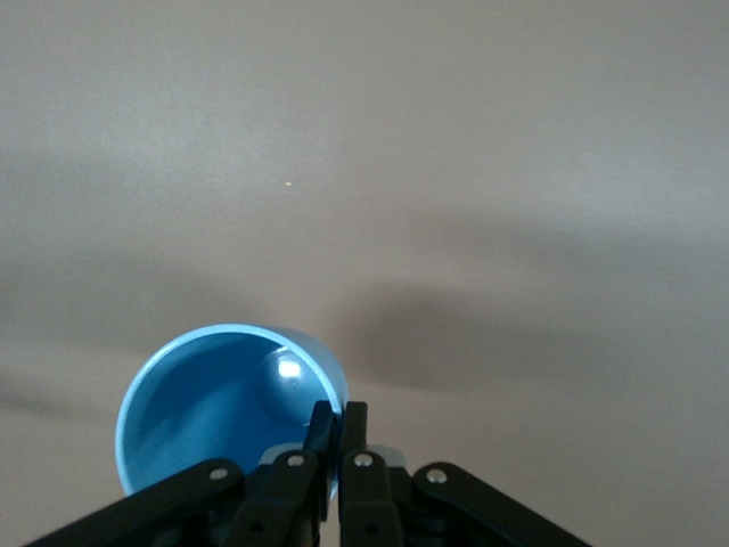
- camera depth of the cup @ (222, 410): 22.2 cm
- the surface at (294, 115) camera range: 32.3 cm
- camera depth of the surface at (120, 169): 33.3 cm
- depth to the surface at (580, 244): 33.7 cm
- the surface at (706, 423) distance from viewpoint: 36.3 cm
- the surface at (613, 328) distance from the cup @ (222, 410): 29.8 cm
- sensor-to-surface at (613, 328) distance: 34.9 cm
